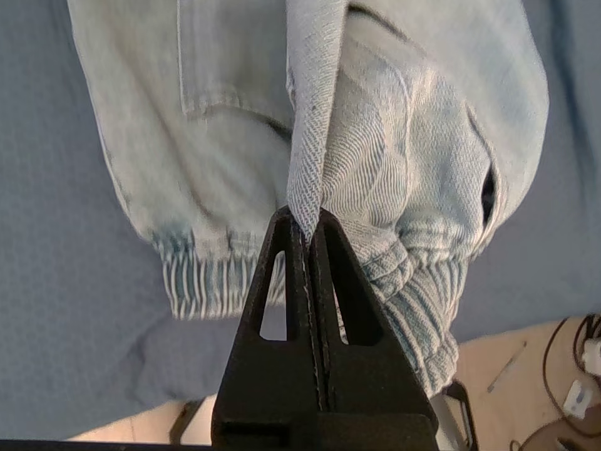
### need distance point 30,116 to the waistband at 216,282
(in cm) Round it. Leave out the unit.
15

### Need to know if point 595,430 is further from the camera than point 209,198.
Yes.

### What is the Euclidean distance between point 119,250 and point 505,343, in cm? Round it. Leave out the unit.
114

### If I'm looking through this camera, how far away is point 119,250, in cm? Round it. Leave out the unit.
25

